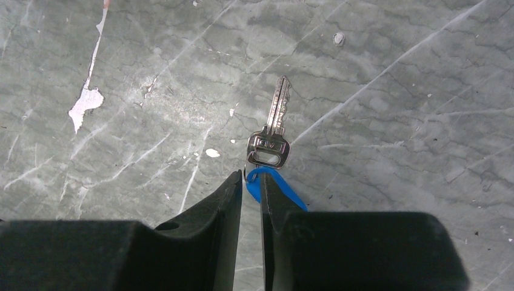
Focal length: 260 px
Robot, how far are your fingertips from the tiny plastic-headed key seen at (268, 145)?
A) 3.9 centimeters
B) 2.1 centimeters
=> B) 2.1 centimeters
